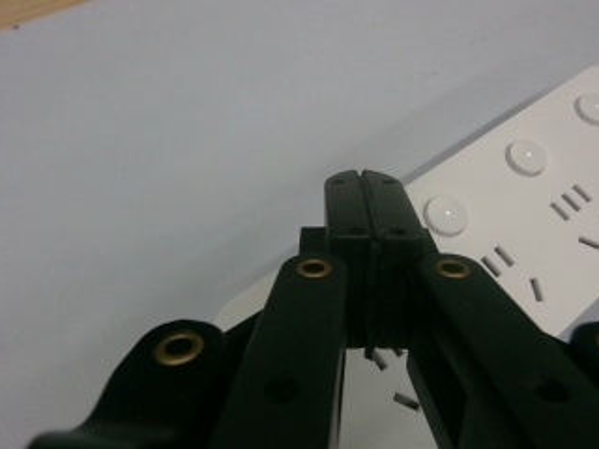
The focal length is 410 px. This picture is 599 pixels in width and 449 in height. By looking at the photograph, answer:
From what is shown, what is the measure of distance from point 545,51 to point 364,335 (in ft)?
0.694

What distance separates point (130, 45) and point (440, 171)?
16.6cm

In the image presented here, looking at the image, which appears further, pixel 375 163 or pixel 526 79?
pixel 526 79

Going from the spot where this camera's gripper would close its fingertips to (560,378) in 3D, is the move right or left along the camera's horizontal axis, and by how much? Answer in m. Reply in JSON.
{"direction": "right", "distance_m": 0.021}

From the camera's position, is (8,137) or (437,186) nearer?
(437,186)

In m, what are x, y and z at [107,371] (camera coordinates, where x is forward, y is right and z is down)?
(0.145, -0.066, 0.051)

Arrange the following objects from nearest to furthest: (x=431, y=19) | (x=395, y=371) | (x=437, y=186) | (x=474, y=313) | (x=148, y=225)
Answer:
(x=474, y=313) < (x=395, y=371) < (x=437, y=186) < (x=148, y=225) < (x=431, y=19)

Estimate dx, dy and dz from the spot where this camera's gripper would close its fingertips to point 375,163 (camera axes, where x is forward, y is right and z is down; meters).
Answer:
(0.073, 0.021, -0.023)

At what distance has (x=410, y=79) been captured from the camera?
20.2 centimetres

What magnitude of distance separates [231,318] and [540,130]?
0.134m

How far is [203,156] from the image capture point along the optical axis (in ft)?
0.596

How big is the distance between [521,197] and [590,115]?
5.1 cm

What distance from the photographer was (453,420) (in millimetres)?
64

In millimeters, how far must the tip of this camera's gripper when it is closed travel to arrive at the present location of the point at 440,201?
45

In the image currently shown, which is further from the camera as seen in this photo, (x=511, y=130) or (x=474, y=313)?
(x=511, y=130)

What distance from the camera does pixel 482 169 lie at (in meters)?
0.143

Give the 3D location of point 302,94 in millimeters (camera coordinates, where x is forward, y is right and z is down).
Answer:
(197, 2, -63)

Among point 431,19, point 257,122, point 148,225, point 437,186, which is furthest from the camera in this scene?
point 431,19

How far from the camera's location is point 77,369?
14.5 centimetres

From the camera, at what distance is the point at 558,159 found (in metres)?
0.145

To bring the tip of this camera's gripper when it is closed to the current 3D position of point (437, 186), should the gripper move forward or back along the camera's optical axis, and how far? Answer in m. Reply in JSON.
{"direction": "forward", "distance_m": 0.033}

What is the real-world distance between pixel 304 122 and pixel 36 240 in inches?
4.70

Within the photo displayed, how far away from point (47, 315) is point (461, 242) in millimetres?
148

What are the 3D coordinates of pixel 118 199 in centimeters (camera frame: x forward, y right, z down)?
(17.2, -7.4, -1.0)

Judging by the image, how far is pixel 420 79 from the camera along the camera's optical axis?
202mm

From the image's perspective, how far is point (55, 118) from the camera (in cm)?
18.9

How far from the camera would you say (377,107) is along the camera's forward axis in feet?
0.636
